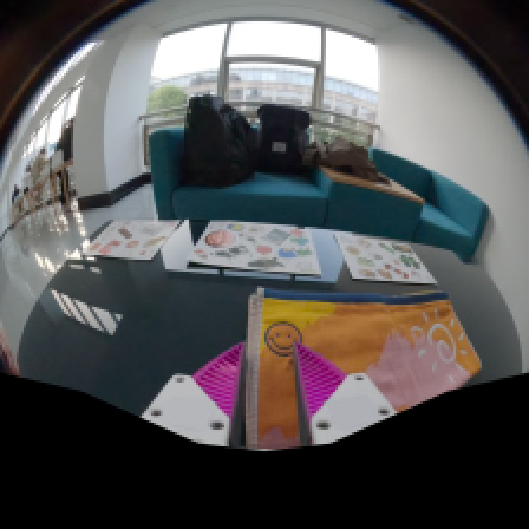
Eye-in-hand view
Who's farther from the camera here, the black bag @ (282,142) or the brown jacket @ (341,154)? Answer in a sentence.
Looking at the black bag @ (282,142) and the brown jacket @ (341,154), the one further back is the black bag.

